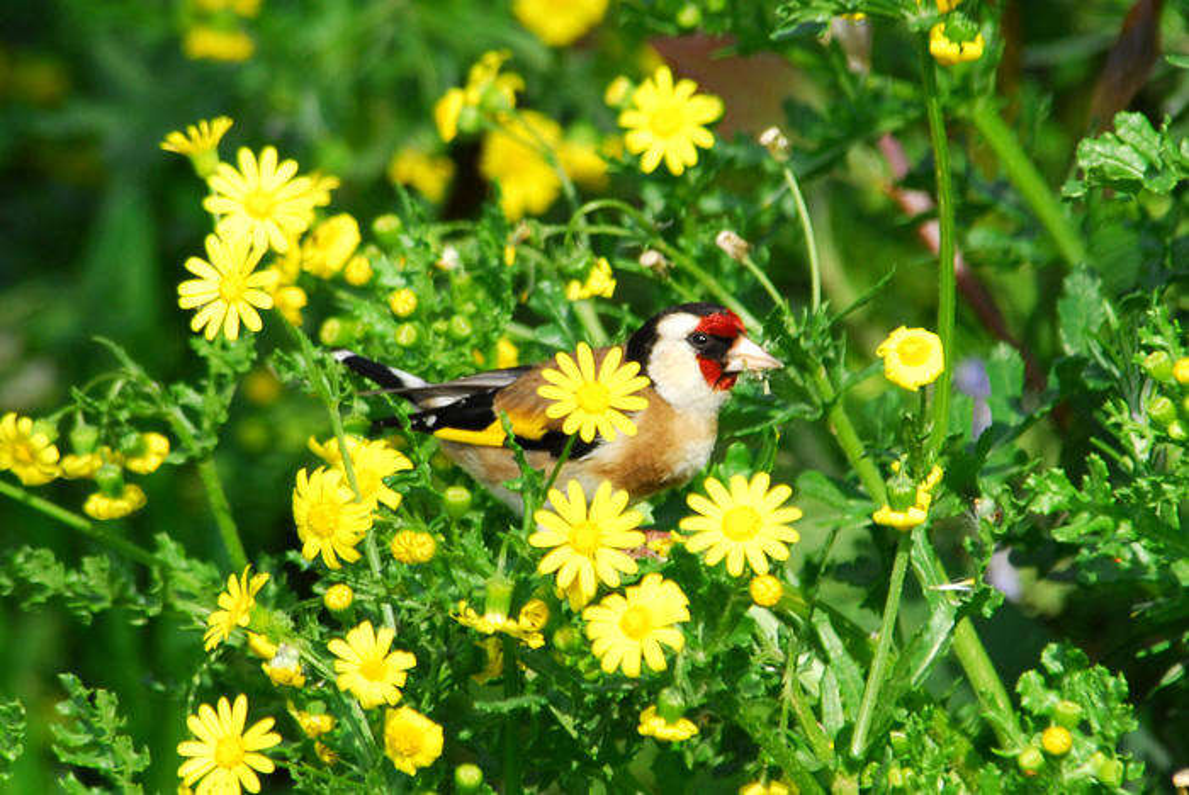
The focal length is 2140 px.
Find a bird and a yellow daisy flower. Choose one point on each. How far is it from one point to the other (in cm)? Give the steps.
Bird: at (625, 462), depth ≈ 59.5 cm
Yellow daisy flower: at (586, 537), depth ≈ 47.2 cm
Offset across the image ≈ 1.6 cm
Depth offset = 59.5 - 47.2 = 12.3 cm
Total distance = √(offset across the image² + depth offset²) = √(1.6² + 12.3²) = 12.4 cm
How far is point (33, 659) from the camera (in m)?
0.772
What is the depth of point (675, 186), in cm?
59.2
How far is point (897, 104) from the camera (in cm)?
61.8
